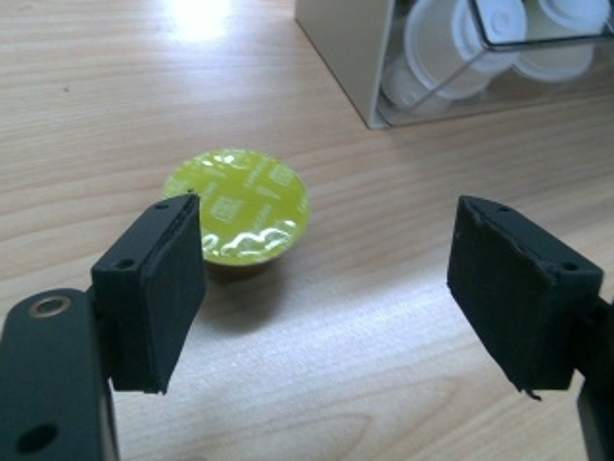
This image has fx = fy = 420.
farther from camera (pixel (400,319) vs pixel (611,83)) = pixel (611,83)
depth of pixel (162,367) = 7.9cm
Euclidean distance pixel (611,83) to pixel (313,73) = 20.2cm
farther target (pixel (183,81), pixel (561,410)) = pixel (183,81)
